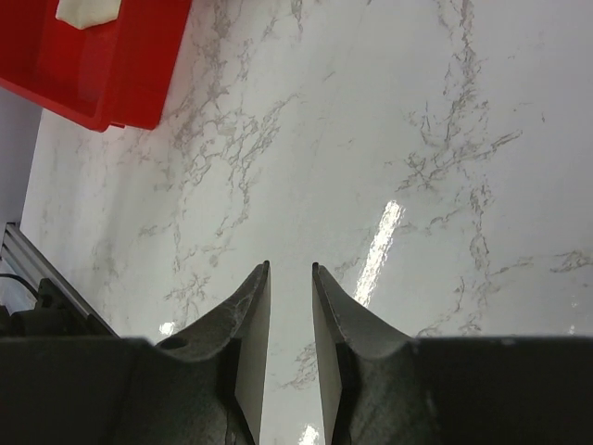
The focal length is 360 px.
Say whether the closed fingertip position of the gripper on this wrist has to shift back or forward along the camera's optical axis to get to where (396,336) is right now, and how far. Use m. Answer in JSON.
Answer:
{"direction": "back", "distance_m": 0.069}

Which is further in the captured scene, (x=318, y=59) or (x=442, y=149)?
(x=318, y=59)

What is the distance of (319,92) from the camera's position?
312 millimetres

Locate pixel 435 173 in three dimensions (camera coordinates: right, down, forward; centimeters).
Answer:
(10.0, -3.5, 25.5)

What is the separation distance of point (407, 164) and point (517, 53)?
0.315 feet

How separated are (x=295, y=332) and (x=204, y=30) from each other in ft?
1.10

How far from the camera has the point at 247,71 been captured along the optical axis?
1.182 ft

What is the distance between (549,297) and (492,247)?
0.04m

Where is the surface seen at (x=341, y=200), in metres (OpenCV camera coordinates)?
(0.038, -0.019, 0.297)

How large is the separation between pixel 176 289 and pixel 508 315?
0.33m

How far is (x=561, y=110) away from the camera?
215 millimetres

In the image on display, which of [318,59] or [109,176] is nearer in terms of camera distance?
[318,59]

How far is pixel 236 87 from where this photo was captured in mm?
369

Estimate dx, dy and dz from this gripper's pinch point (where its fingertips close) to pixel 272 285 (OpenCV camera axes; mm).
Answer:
(-18, 36, 185)

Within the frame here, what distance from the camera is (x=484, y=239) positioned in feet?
0.78

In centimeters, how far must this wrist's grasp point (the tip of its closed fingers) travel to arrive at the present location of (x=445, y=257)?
14.6

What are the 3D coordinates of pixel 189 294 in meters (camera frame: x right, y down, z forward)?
(-0.116, 0.078, 0.400)

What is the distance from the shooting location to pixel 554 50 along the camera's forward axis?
21.8 centimetres

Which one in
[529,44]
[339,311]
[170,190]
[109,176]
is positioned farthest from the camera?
[109,176]

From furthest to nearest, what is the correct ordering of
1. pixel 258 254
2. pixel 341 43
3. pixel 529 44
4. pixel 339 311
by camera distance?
1. pixel 258 254
2. pixel 341 43
3. pixel 529 44
4. pixel 339 311

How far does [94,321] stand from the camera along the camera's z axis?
0.51m

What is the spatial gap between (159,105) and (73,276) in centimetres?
31.3

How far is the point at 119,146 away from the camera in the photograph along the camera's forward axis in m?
0.49

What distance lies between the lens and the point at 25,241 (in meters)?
0.66

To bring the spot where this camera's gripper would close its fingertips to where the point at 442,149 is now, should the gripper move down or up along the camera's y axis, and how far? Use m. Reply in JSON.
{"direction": "up", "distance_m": 0.072}

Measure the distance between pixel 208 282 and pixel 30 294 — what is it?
456mm
